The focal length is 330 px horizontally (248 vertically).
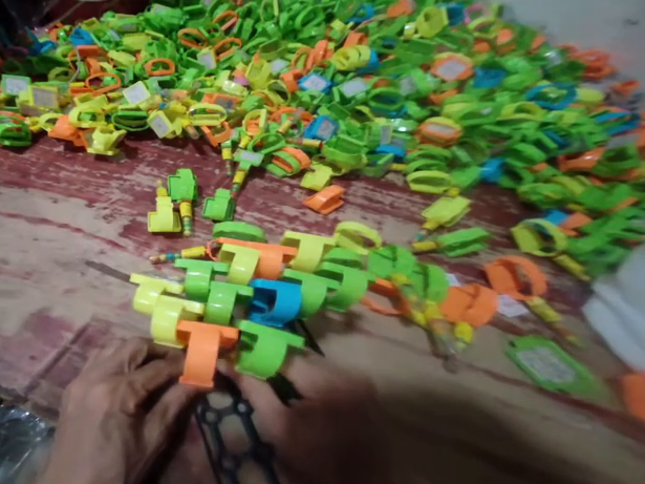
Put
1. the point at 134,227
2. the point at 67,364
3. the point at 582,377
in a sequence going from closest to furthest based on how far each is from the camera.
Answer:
the point at 67,364 → the point at 134,227 → the point at 582,377

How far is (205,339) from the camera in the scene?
0.547 feet

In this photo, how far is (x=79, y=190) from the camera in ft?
1.071

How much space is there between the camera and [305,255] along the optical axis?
0.242 m

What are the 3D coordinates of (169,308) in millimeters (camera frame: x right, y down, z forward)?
(-82, 52, 175)

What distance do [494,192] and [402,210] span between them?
0.192m

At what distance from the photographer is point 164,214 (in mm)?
315

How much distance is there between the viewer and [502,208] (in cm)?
62.8

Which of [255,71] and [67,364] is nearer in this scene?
[67,364]

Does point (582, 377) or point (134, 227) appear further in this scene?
point (582, 377)

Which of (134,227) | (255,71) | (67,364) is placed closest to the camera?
(67,364)

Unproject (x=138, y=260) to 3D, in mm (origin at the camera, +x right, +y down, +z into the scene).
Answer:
(-178, 29, 301)

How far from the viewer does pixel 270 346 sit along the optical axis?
184 mm

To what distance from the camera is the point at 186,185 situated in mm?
357

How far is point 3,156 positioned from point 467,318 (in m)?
0.579

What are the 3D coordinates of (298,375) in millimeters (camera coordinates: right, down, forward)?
(-16, 105, 217)

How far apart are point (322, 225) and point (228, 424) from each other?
291 mm

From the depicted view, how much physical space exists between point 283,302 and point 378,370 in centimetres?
17.3

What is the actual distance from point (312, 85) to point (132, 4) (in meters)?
0.516

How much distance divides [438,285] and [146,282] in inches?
11.66

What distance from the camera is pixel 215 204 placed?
0.367 meters

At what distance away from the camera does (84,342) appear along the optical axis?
0.232 metres
